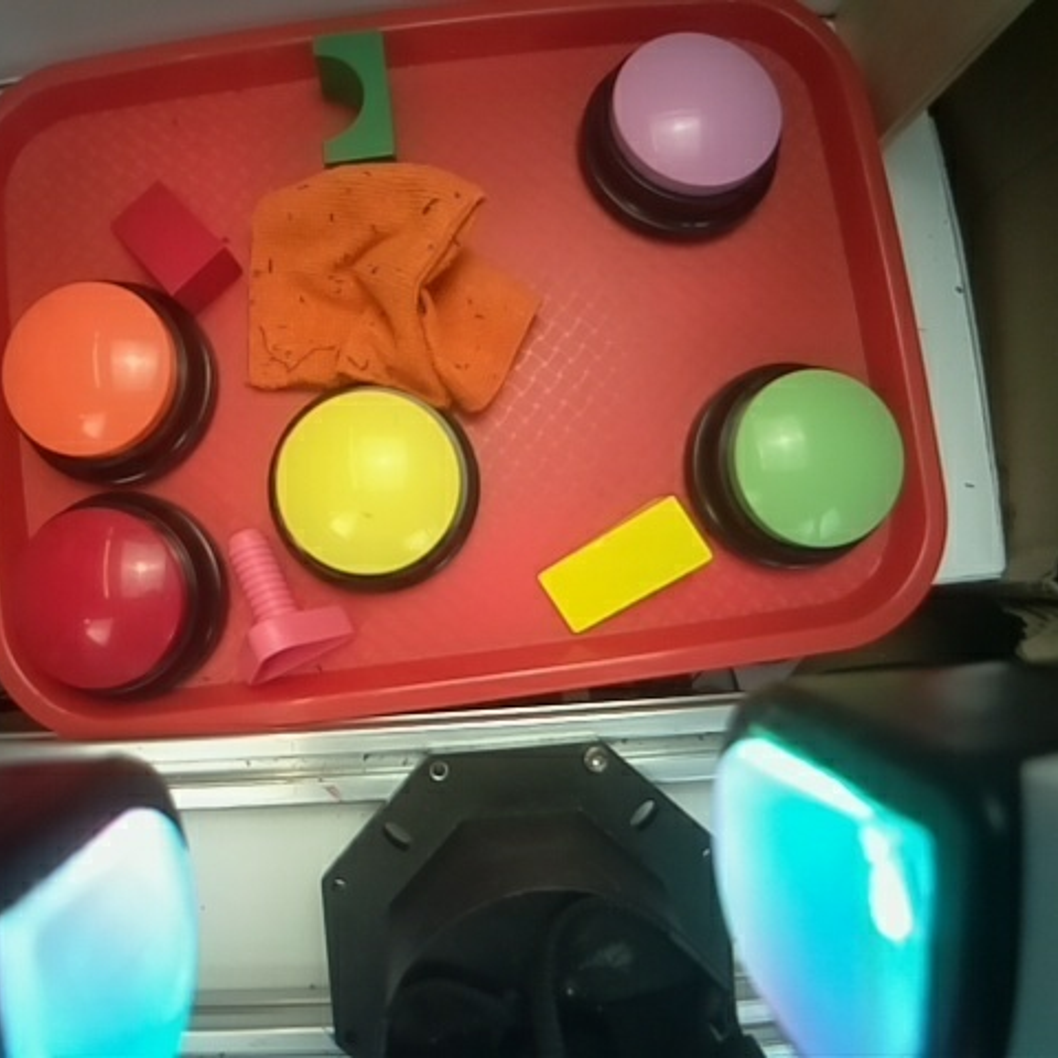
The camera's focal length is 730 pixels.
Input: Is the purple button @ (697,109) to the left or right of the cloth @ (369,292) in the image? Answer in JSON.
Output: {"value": "right"}
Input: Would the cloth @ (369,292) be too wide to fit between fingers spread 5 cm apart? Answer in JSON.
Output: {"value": true}
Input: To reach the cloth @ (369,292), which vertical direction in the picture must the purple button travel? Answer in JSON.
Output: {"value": "down"}
